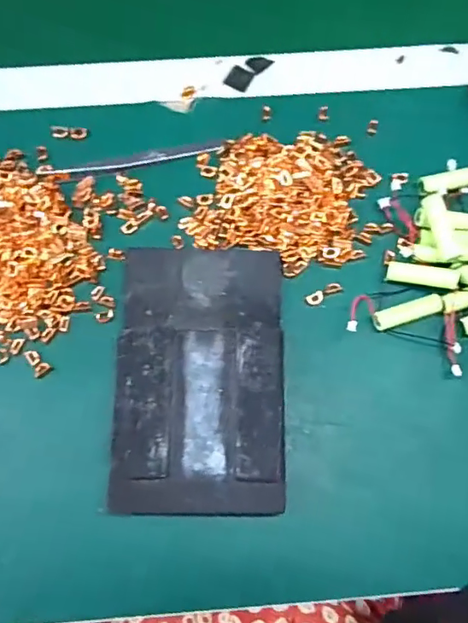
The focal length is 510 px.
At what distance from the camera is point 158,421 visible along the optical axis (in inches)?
12.95

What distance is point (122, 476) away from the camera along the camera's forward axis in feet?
1.063

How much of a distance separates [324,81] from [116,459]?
0.353 meters

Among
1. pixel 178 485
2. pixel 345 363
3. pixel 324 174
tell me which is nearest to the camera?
pixel 178 485

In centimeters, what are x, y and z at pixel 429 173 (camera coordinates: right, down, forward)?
(15.7, -10.8, 42.2)

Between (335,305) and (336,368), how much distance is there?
1.92 inches

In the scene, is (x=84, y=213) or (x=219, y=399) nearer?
(x=219, y=399)

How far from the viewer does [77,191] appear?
0.411 meters

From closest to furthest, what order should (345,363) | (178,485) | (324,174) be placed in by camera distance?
(178,485) → (345,363) → (324,174)

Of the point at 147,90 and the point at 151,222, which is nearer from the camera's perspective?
the point at 151,222

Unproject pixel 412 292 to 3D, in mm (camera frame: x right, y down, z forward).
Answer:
(136, -13, 391)

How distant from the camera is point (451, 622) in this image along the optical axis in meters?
0.839

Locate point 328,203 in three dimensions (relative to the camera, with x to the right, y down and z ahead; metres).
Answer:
(0.073, -0.082, 0.407)

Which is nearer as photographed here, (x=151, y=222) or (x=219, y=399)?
(x=219, y=399)

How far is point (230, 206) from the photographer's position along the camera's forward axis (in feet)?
1.334

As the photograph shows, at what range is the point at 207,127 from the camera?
1.446 feet

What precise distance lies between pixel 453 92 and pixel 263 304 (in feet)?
0.812

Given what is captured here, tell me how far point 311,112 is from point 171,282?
0.627 feet

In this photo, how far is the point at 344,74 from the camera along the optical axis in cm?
46.0

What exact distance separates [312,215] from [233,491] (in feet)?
0.709

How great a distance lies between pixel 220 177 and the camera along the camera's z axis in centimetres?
41.8

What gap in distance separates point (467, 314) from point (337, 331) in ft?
0.326

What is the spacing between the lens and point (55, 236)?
1.297 ft
